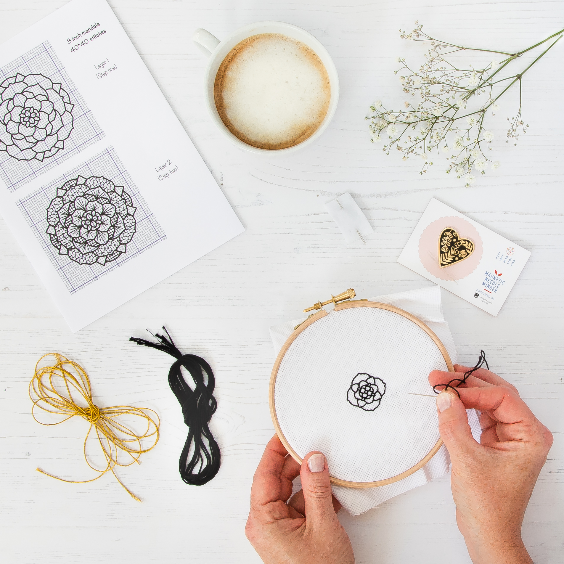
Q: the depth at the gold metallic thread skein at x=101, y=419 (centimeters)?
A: 44.4 cm
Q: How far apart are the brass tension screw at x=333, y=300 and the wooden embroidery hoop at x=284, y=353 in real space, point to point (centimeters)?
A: 5.2 cm
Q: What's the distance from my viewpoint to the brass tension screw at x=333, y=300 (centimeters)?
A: 39.0 cm
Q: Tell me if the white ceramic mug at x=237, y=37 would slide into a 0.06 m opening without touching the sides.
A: No
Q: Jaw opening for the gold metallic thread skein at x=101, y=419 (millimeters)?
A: 70 mm
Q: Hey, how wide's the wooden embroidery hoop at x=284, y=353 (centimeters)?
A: 13.3 cm
